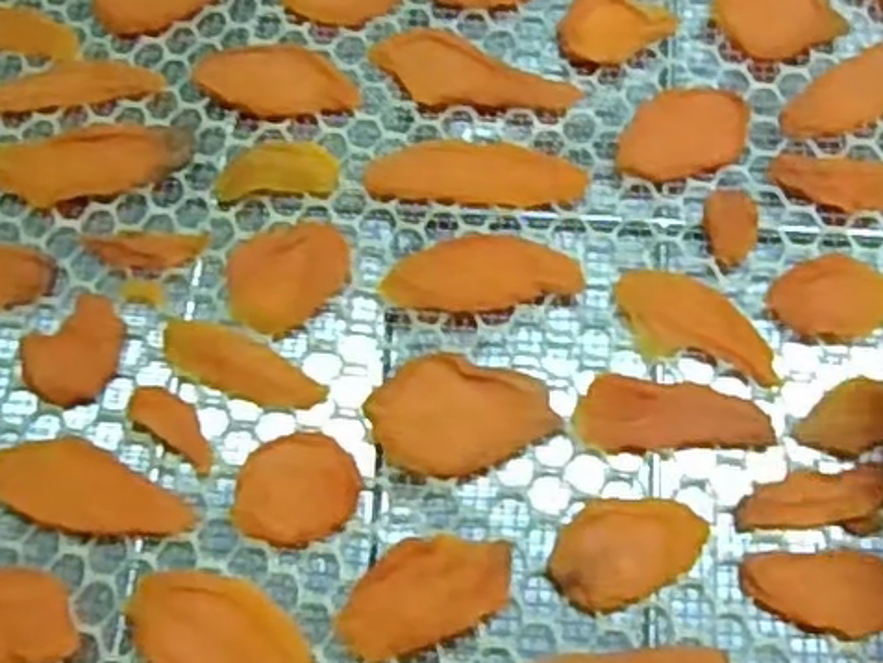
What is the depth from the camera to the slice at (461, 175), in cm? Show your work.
Opposite edges: (364, 171), (587, 181)
True size across the view ≈ 11.7 cm
Size in pixels = √((587 - 364)² + (181 - 171)²) = 223 px
Focal length ≈ 1080 px
Depth = focal length · true size / size in pixels = 1080 · 11.7 / 223 = 56.7 cm
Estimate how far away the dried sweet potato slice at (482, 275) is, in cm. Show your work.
Opposite edges: (382, 283), (582, 272)
True size across the view ≈ 10.0 cm
Size in pixels = √((582 - 382)² + (283 - 272)²) = 200 px
Depth = focal length · true size / size in pixels = 1080 · 10.0 / 200 = 54.0 cm
